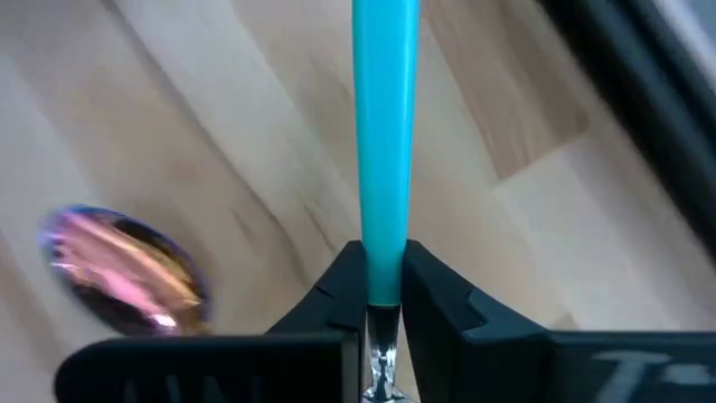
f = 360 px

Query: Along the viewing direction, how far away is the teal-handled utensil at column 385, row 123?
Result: 0.082 m
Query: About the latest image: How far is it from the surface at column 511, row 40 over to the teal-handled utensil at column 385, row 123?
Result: 0.087 m
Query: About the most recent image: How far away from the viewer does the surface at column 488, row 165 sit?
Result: 0.137 m
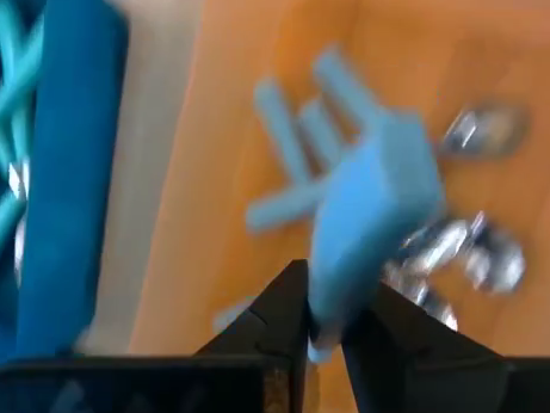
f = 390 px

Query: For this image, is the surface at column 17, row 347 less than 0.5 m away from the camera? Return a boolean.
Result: True
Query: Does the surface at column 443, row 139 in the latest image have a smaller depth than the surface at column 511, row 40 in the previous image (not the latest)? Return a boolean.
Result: False
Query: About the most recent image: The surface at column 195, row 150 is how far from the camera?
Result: 0.249 m
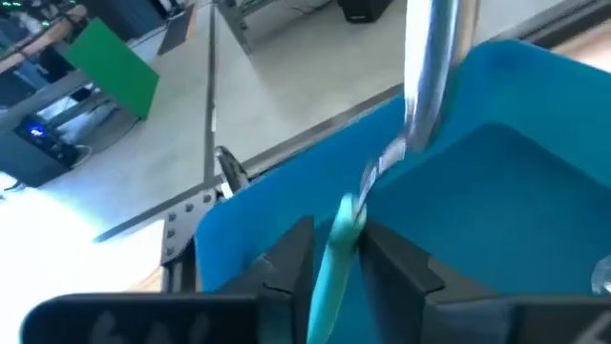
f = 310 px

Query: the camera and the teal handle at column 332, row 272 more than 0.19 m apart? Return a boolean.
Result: False
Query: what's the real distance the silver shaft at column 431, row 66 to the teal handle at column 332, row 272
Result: 0.069 m
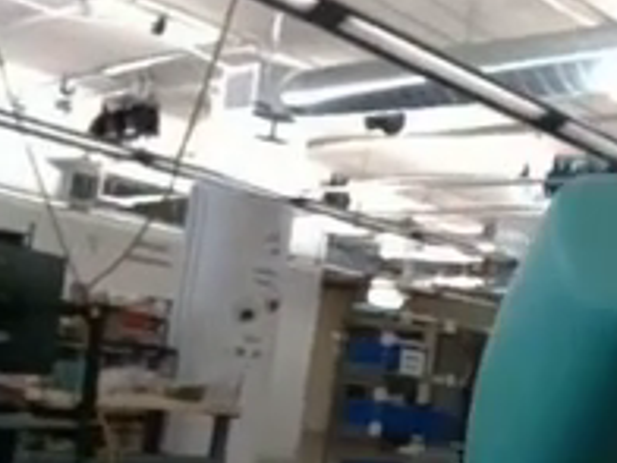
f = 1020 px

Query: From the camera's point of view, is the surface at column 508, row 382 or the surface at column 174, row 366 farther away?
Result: The surface at column 174, row 366
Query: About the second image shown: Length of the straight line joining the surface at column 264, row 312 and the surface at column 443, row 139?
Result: 0.171 m
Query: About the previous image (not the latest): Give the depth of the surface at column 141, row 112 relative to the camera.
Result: 2.748 m
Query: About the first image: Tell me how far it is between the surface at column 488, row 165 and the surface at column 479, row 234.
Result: 0.026 m
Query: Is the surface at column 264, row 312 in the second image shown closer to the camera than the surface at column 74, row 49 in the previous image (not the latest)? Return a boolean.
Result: True
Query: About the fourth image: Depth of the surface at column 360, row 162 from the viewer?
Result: 5.569 m
